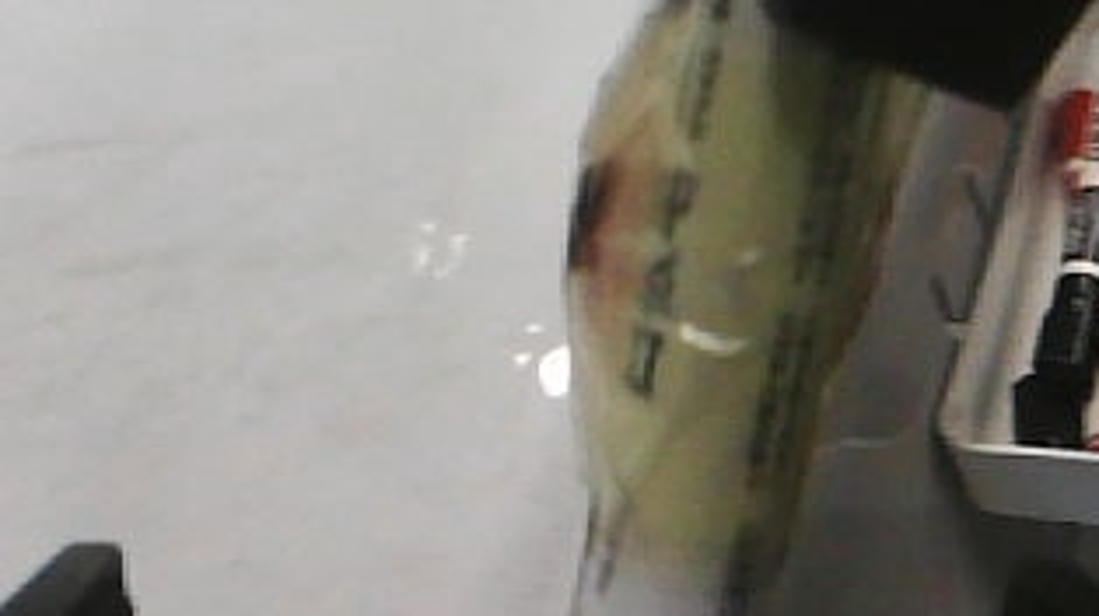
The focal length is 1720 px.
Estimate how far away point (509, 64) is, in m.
0.292
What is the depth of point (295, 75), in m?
0.275
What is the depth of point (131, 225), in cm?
25.2
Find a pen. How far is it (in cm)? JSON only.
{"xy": [743, 145], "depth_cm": 12.3}
